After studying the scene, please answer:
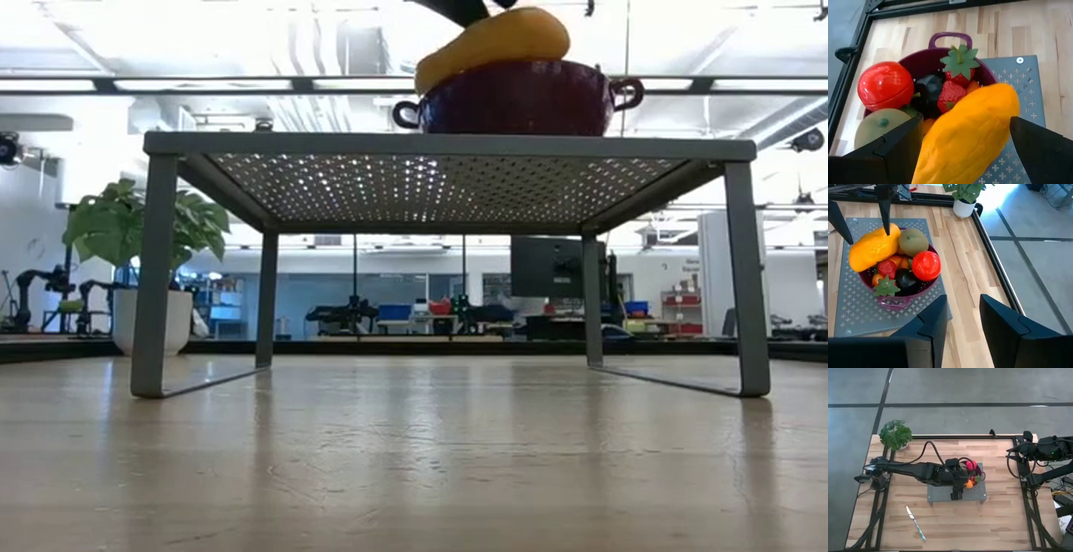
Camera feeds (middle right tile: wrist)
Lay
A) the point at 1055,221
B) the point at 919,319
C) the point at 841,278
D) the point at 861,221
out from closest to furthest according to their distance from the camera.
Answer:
the point at 919,319 < the point at 841,278 < the point at 861,221 < the point at 1055,221

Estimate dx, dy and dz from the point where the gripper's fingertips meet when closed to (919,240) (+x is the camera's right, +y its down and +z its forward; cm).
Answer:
(-6.8, -8.1, 19.1)

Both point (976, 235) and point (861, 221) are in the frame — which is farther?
point (976, 235)

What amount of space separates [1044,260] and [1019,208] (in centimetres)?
115.5

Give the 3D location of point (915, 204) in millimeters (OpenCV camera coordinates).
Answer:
(-159, -328, 762)

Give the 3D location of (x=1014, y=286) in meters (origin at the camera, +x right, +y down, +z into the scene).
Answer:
(0.692, 0.112, 1.791)

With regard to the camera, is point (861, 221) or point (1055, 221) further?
point (1055, 221)

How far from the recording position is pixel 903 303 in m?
0.286

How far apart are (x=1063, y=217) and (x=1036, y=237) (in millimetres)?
1101

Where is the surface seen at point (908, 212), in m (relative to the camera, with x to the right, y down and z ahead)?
(-0.181, -0.277, 0.722)

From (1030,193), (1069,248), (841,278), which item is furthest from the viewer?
(1030,193)

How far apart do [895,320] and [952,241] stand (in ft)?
1.432

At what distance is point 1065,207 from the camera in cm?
319.5

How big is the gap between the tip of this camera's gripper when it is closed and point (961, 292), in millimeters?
442

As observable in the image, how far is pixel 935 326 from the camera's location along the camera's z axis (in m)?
0.066

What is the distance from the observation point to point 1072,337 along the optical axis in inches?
1.43

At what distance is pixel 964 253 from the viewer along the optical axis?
0.655 m

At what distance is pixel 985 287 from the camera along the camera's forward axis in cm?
58.0

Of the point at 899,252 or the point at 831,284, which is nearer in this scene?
the point at 899,252

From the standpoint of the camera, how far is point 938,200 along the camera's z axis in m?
0.795

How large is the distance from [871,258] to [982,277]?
0.414 m

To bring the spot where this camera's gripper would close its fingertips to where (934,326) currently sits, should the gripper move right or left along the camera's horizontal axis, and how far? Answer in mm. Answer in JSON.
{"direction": "left", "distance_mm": 17}

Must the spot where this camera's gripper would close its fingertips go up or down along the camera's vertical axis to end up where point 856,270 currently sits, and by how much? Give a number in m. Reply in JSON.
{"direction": "up", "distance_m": 0.027}

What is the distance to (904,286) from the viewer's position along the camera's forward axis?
0.986 feet

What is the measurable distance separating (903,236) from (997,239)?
206.6cm

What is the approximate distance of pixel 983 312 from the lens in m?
0.096

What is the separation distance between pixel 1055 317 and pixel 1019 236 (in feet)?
3.947
